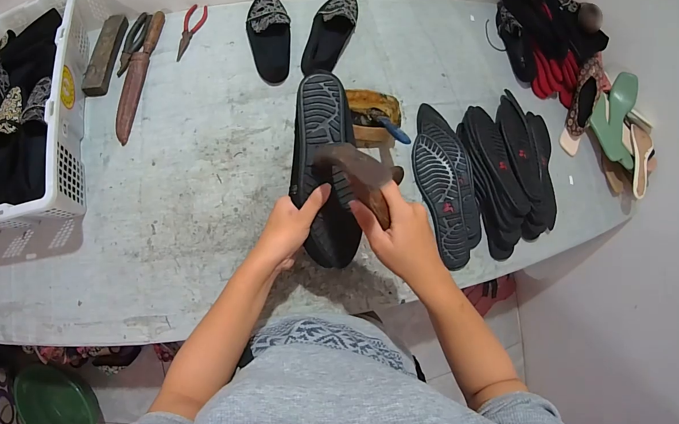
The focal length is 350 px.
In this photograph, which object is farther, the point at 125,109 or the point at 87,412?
the point at 87,412

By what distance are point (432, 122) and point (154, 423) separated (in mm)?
651

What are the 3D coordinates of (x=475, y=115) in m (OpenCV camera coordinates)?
(0.278, -0.188, 0.657)

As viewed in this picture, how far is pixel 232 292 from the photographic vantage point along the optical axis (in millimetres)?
371

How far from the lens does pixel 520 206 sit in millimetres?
587

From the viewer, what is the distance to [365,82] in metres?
0.666

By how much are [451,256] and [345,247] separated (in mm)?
247

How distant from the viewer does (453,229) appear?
606 mm

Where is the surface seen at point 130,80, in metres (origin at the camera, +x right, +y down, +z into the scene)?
(-0.395, -0.247, 0.554)

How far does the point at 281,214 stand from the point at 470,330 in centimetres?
25.4

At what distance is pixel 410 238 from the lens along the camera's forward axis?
349 millimetres

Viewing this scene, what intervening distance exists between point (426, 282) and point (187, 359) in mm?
273

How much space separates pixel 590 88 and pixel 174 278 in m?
1.010

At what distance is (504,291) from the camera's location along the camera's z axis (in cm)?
137.3

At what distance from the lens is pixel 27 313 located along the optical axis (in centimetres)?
43.5

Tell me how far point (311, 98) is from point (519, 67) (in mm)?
621

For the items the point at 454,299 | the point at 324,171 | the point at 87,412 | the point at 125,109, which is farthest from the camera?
the point at 87,412

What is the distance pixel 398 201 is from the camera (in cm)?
35.4

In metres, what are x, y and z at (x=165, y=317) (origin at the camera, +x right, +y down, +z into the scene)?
(-0.273, 0.176, 0.500)

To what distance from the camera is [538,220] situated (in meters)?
0.617

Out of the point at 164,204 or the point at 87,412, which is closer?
the point at 164,204

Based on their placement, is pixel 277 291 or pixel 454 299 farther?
pixel 277 291

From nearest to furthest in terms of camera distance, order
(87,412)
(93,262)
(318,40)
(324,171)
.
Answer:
(324,171) < (93,262) < (318,40) < (87,412)
